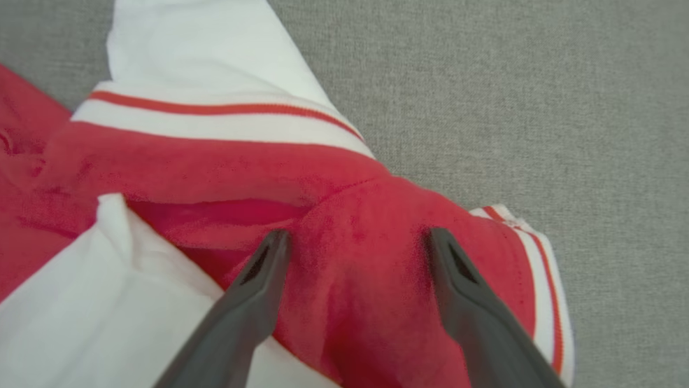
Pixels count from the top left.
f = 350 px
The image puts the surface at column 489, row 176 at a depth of 159 millimeters.
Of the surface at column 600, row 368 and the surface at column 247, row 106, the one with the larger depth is the surface at column 600, row 368.
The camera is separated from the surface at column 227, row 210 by 118 millimeters.
